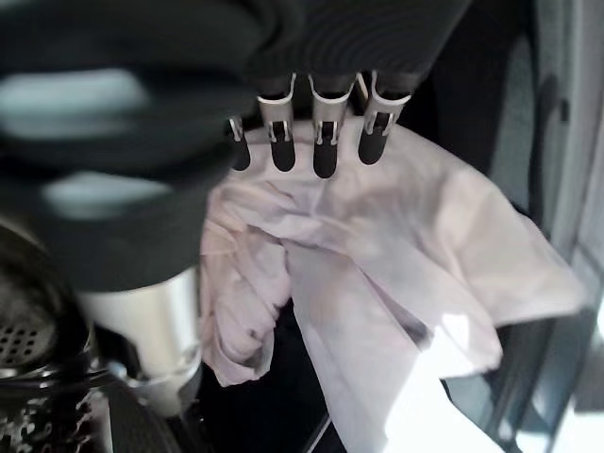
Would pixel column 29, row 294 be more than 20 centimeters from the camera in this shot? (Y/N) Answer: Y.
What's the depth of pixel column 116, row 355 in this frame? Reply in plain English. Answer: Approximately 7.5 centimeters.
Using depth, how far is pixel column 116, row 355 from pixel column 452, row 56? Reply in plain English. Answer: approx 20.3 centimeters
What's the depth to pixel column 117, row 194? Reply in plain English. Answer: Depth: 4.9 centimeters.
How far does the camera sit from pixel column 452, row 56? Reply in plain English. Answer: I'd say 16.1 centimeters.
